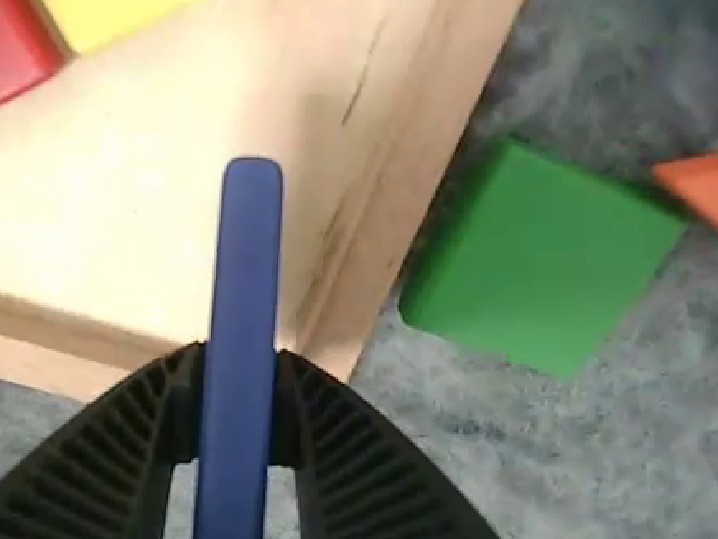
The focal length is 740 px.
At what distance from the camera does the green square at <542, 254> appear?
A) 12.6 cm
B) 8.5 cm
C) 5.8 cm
A

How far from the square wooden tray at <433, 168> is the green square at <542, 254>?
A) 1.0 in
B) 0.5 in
A

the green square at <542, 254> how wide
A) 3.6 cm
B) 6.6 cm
A

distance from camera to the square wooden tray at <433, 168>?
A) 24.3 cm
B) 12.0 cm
B

